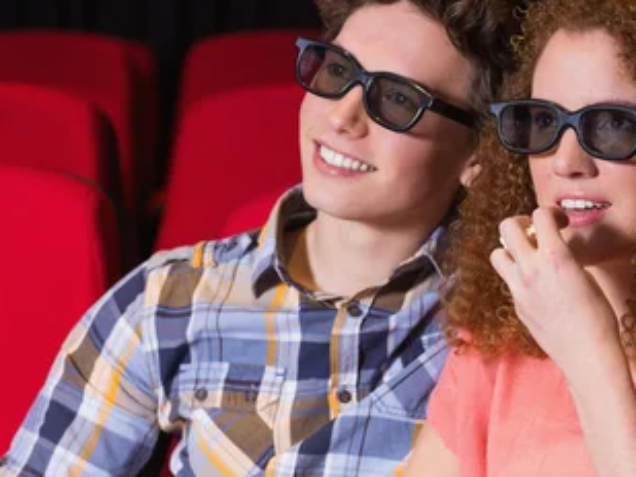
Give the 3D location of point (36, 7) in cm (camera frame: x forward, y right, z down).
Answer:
(648, -102, -84)

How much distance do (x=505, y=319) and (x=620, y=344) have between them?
0.79 ft

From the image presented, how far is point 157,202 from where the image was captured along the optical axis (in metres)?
3.54

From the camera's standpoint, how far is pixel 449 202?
6.14 ft

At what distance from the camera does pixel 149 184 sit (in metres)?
4.43

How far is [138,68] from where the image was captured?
15.9 ft

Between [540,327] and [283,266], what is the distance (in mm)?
509

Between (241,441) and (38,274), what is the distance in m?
0.42

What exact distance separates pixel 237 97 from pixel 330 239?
0.85 meters

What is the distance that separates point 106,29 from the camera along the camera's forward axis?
645 centimetres

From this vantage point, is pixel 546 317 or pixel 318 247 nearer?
pixel 546 317

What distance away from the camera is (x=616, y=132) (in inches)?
57.7

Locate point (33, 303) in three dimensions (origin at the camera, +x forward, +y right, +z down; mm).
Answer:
(2111, -338, 78)

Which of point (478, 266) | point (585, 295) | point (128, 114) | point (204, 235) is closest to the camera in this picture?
point (585, 295)

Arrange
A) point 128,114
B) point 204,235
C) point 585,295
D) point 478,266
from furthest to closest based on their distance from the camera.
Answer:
point 128,114, point 204,235, point 478,266, point 585,295

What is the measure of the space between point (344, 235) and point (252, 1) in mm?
4602

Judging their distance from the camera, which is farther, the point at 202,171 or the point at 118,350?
the point at 202,171

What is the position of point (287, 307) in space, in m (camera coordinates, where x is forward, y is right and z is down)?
(1.85, -0.03, 0.07)

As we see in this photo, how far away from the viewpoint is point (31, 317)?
6.92 feet

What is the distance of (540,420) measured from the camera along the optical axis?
154 cm

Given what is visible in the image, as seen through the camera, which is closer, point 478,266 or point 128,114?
point 478,266

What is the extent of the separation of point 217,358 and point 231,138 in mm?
830

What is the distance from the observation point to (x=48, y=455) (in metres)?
1.88
